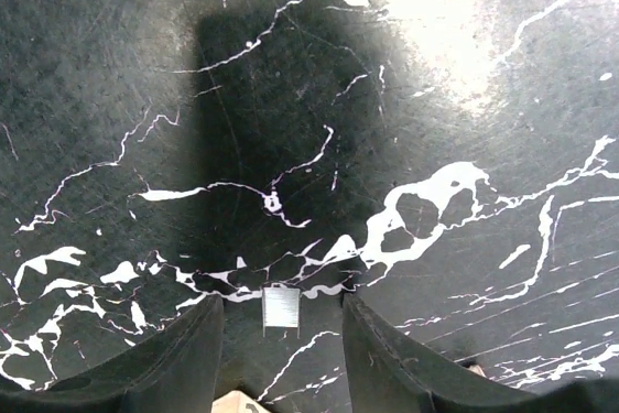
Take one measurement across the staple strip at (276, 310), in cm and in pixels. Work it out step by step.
Actual size ~ 1.3 cm
Edges: (262, 309), (298, 312)
Size in pixels = sqrt((298 - 262)**2 + (312 - 309)**2) = 36 px
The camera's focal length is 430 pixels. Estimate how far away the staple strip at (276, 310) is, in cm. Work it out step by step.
Distance = focal length * actual size / size in pixels = 430 * 1.3 / 36 = 15.5 cm
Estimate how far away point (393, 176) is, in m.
0.121
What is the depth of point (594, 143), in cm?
11.3
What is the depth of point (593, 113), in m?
0.108
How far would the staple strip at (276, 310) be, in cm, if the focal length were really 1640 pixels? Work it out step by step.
Distance = focal length * actual size / size in pixels = 1640 * 1.3 / 36 = 59.2 cm
